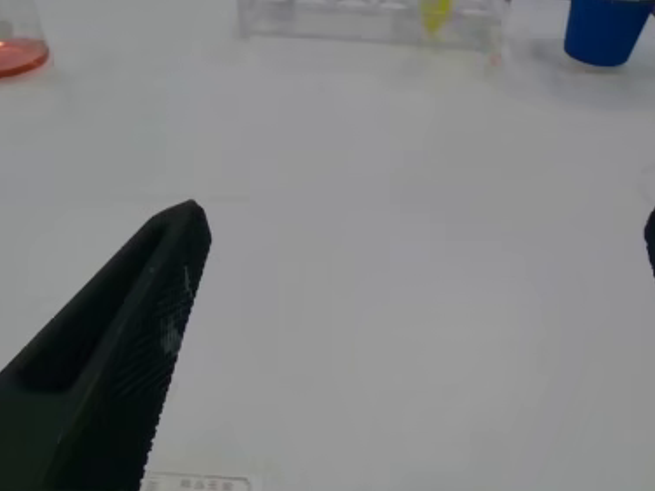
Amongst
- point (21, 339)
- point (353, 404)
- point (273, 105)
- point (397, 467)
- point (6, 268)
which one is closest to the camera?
point (397, 467)

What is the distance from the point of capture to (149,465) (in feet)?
0.745

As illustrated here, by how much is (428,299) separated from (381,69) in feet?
0.848

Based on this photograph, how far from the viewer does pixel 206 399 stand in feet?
0.820

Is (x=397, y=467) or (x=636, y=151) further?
(x=636, y=151)

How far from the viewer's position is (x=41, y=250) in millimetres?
320

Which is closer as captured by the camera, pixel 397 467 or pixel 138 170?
pixel 397 467

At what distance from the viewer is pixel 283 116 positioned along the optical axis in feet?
1.388

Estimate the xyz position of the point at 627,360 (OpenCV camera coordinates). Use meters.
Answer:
(0.145, 0.056, 0.260)

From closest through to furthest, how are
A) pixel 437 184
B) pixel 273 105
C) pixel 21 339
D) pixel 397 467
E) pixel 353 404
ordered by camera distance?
pixel 397 467 < pixel 353 404 < pixel 21 339 < pixel 437 184 < pixel 273 105

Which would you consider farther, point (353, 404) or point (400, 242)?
point (400, 242)

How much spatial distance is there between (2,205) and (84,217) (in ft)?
0.165

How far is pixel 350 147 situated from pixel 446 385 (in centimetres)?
19.7

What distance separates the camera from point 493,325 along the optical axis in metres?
0.278

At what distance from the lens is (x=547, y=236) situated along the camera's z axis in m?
0.327

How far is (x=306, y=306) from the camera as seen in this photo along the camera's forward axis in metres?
0.288

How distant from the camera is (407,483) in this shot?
22.0 cm

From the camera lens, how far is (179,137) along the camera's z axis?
1.320 feet

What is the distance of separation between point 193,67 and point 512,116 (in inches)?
10.32

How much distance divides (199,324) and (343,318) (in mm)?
69

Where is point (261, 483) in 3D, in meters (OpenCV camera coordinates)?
(-0.025, 0.092, 0.222)

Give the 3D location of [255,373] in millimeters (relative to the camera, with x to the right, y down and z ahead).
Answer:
(-32, 58, 260)

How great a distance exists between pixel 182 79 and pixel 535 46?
319 millimetres
